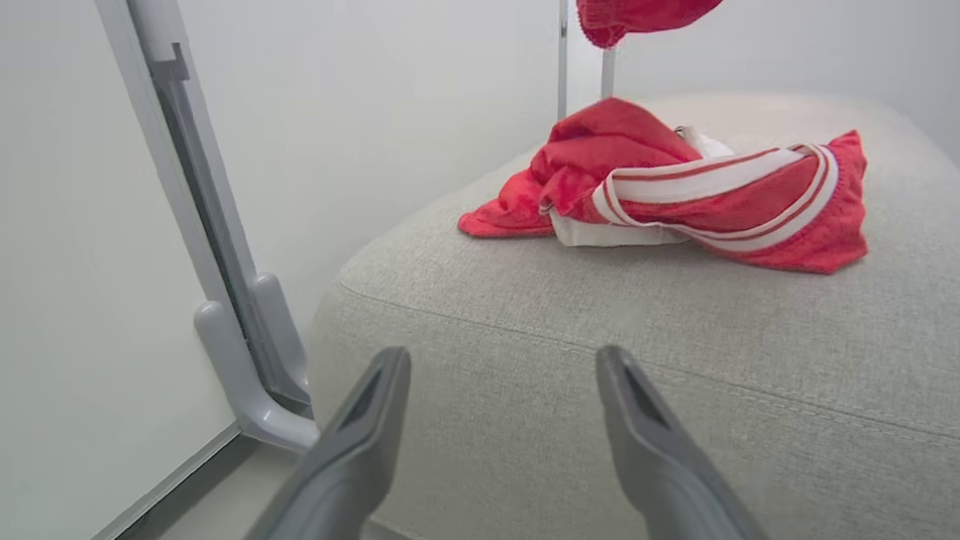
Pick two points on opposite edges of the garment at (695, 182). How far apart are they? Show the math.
True size ≈ 22.5 cm
Endpoints: (530, 165), (861, 201)
Size in pixels = √((861 - 530)² + (201 - 165)²) = 333 px
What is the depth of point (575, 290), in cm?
32.3
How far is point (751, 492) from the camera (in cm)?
25.6
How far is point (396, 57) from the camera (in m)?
0.78
